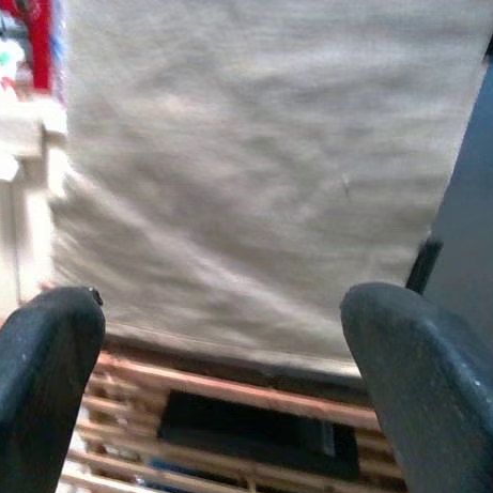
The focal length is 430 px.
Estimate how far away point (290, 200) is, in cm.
30.2
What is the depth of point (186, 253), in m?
0.34
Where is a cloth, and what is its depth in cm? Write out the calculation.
Location: (272, 160)
Opposite edges: (68, 164), (445, 189)
Size in the image = √((445 − 68)² + (189 − 164)²) = 378 px
Actual size ≈ 26.6 cm
Depth = focal length × actual size ÷ size in the image = 430 × 26.6 ÷ 378 = 30.3 cm
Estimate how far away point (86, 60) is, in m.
0.29
